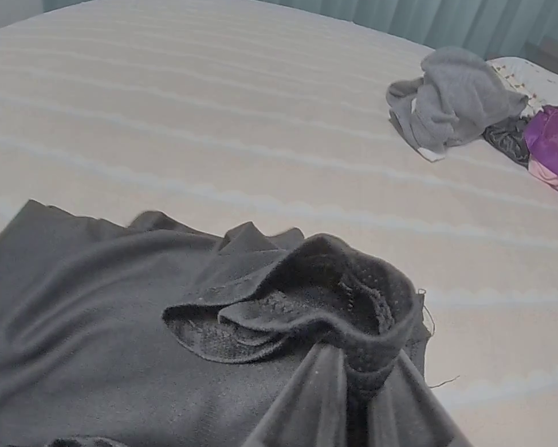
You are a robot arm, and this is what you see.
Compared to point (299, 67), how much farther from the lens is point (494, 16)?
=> 49.7 cm
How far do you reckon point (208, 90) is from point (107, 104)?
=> 13.3 cm
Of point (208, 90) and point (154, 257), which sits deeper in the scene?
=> point (208, 90)
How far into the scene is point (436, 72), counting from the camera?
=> 34.9 cm
